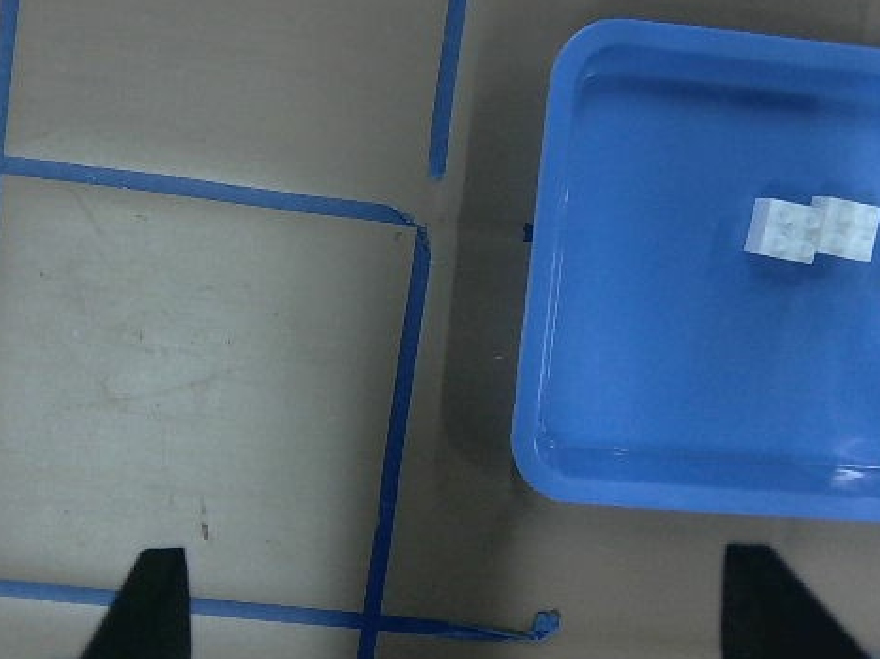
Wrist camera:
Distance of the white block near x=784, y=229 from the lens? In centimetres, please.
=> 48.0
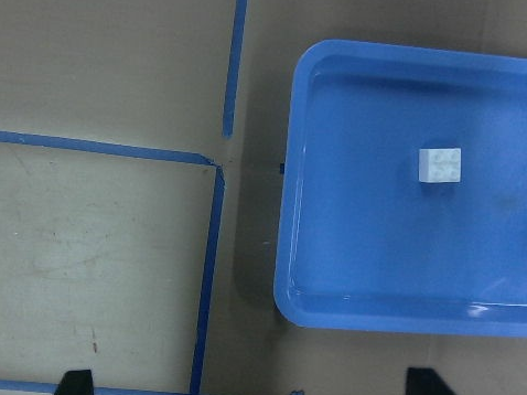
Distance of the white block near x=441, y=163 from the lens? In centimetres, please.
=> 47.1
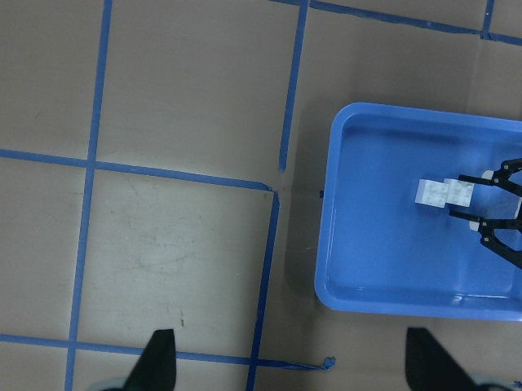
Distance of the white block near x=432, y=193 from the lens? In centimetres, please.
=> 48.1
